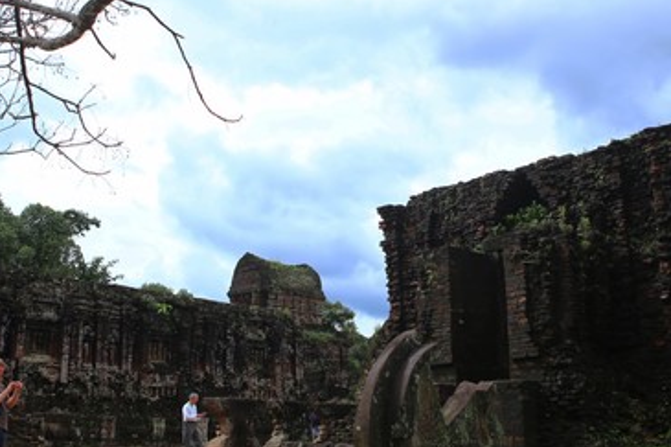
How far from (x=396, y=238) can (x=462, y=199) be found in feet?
6.00

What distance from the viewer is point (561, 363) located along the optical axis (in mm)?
12303

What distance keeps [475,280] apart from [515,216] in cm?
227

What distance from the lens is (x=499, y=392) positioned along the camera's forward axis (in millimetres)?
9896

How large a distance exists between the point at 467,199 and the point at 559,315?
4.18m

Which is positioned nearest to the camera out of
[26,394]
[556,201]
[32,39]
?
[32,39]

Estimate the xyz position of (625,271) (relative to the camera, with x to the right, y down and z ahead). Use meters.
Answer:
(4.30, 0.71, 13.48)

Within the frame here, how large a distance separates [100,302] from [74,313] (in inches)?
35.1

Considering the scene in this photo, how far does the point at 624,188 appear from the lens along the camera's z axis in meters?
13.8

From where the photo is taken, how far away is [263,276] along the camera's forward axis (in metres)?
35.5

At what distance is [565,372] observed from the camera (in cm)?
1225

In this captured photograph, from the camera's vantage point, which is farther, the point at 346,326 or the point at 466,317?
the point at 346,326

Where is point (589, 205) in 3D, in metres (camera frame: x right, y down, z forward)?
(3.96, -0.29, 14.18)

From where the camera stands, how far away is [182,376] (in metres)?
26.4

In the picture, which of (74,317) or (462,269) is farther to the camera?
(74,317)

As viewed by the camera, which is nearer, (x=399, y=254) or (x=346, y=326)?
(x=399, y=254)

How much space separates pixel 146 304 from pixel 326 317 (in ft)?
37.7

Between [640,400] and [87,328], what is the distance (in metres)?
16.1

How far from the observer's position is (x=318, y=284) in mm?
37107

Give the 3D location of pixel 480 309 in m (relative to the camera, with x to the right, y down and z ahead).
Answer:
(2.16, 1.29, 13.48)

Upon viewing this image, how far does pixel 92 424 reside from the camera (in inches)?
794

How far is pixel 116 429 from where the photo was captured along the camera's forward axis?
67.9 ft

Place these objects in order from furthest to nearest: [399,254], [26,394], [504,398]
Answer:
[26,394]
[399,254]
[504,398]
